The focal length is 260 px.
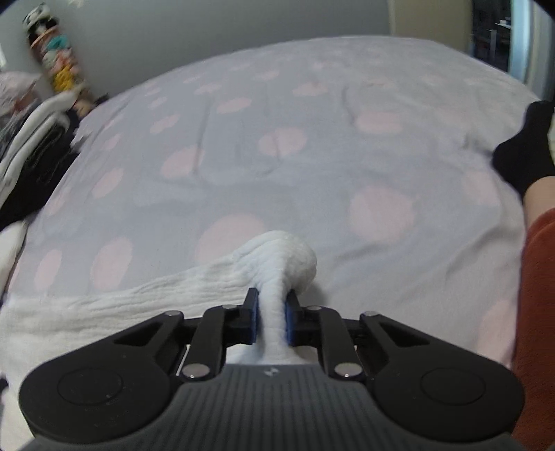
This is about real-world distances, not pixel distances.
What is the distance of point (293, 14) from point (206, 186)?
5.625ft

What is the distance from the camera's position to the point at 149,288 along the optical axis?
0.607 feet

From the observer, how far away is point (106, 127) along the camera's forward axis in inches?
22.71

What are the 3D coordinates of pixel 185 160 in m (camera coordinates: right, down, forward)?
(-0.123, -0.102, 0.339)

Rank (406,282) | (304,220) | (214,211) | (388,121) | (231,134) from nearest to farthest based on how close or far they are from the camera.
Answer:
(406,282), (304,220), (214,211), (388,121), (231,134)

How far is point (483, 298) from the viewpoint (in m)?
0.149

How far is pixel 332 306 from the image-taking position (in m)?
0.176

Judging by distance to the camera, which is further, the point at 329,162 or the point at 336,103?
the point at 336,103

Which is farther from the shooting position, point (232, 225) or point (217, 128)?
point (217, 128)

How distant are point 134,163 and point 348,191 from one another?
1.111 ft

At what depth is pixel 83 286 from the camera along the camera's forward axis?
227 millimetres

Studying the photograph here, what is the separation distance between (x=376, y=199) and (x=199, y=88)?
0.556 m

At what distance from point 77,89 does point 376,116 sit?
6.975 feet

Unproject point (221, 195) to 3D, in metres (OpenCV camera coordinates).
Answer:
(-0.056, -0.041, 0.274)

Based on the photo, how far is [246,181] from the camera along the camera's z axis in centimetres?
28.2

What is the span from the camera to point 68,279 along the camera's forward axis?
0.784 ft

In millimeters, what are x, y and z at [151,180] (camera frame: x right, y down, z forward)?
(-169, -74, 328)

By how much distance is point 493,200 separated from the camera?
0.203 metres

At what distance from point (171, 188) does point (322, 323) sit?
0.903 ft

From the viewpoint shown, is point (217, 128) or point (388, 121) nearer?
point (388, 121)

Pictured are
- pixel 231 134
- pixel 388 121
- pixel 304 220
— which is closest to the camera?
pixel 304 220

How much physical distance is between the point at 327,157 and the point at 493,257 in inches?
8.18

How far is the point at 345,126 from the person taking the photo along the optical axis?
1.061 ft
